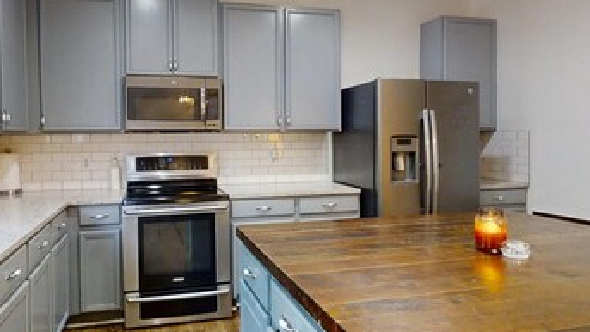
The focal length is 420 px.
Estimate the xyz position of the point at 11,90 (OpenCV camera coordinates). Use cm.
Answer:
(-177, -47, 238)

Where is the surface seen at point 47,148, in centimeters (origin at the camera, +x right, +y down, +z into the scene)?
(-199, -14, 313)

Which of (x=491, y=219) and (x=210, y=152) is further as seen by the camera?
(x=210, y=152)

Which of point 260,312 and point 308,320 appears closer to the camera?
point 308,320

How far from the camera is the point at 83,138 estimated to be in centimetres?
322

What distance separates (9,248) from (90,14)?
79.4 inches

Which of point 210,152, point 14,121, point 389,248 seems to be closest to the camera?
point 389,248

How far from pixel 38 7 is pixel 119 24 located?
561mm

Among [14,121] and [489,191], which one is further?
[489,191]

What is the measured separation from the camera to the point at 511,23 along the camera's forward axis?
4.00 metres

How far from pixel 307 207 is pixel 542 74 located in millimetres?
2252

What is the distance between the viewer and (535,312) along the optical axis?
1.05m

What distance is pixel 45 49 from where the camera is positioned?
2.79 meters

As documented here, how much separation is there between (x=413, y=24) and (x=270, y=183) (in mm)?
2076

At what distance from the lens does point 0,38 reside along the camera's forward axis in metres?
2.20

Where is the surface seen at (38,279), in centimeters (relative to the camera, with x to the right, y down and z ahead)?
(-132, 58, 203)

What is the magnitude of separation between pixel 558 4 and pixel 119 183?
3761mm

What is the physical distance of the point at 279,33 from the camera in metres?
3.43

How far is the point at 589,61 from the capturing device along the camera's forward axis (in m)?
3.38

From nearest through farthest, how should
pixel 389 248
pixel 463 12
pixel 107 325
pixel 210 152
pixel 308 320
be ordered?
pixel 308 320 → pixel 389 248 → pixel 107 325 → pixel 210 152 → pixel 463 12

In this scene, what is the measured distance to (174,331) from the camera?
9.42 ft

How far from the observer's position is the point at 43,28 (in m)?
2.76

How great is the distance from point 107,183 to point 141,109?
74 cm
